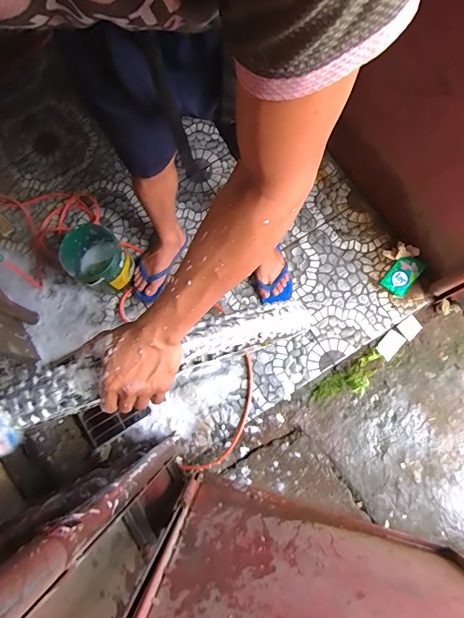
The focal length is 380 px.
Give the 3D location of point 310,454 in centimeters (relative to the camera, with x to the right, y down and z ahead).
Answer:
(23.5, 43.9, 113.5)

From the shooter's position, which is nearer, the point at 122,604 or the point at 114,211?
the point at 122,604

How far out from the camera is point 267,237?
37.1cm

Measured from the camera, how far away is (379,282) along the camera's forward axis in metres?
1.194

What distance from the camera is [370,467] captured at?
3.692 feet

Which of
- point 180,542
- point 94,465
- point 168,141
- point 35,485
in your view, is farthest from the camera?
point 94,465

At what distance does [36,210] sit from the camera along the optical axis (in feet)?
4.208

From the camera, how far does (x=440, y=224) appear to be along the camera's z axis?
3.348ft

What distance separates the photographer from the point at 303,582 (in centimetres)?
61.4

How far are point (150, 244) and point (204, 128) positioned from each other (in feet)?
1.527

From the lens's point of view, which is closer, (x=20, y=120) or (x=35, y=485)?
(x=35, y=485)

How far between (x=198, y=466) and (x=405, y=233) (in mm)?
963

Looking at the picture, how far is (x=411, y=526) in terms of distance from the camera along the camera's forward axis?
108.7 cm

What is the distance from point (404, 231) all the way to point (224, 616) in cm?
110.3

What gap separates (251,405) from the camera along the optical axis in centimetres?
113.9

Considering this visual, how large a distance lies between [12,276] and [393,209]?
1272mm

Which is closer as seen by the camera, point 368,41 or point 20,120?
point 368,41

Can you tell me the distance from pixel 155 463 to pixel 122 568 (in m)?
0.257

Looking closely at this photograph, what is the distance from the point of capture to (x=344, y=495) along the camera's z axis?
1.108m

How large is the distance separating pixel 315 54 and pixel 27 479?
3.529ft

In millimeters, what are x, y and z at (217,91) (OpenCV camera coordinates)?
(-23, -340, 588)

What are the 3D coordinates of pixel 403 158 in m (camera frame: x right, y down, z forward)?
(0.448, -0.396, 0.988)

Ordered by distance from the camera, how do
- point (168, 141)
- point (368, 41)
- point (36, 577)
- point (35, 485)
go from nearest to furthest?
point (368, 41) < point (36, 577) < point (168, 141) < point (35, 485)
